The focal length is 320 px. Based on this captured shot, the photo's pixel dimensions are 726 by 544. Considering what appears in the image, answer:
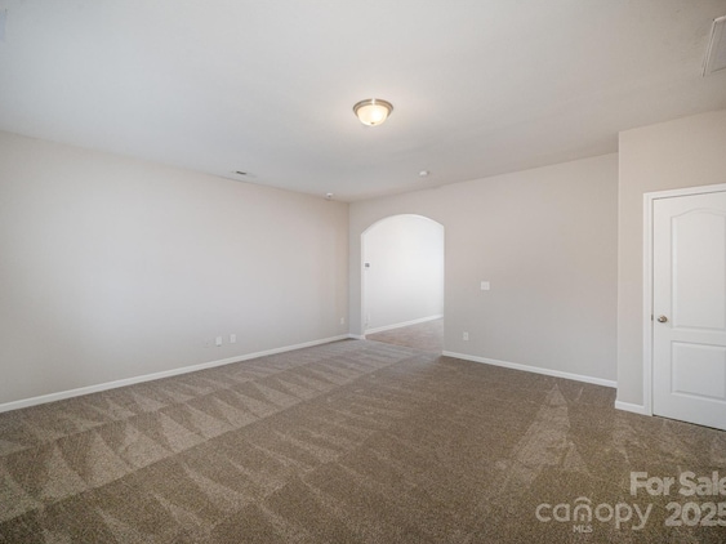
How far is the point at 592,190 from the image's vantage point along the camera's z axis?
426 centimetres

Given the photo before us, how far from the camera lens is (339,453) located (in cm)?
257

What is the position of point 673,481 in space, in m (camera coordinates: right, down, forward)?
(2.17, 1.47, 2.32)

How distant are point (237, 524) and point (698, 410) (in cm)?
416

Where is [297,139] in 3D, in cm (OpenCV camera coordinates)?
(-74, -146, 348)

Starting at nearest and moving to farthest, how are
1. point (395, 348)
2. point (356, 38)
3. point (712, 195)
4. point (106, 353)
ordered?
1. point (356, 38)
2. point (712, 195)
3. point (106, 353)
4. point (395, 348)

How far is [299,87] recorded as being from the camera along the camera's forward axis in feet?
8.10

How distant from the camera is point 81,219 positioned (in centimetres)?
363

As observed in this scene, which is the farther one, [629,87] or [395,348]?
[395,348]

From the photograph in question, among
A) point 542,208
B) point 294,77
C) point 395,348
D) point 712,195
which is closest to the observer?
point 294,77

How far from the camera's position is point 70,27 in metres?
1.83

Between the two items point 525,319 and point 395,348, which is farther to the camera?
point 395,348

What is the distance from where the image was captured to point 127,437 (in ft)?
8.93

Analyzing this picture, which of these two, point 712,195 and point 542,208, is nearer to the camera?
point 712,195

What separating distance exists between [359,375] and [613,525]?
9.73 ft

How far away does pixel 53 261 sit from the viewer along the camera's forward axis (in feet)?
11.3

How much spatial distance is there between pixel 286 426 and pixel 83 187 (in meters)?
3.65

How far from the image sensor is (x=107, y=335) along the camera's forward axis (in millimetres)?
3799

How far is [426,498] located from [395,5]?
296cm

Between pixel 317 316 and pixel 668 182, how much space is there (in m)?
5.38

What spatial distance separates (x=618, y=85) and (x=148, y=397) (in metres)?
5.46

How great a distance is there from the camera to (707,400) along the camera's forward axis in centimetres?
313

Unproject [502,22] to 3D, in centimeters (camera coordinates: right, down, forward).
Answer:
(81, -146, 190)
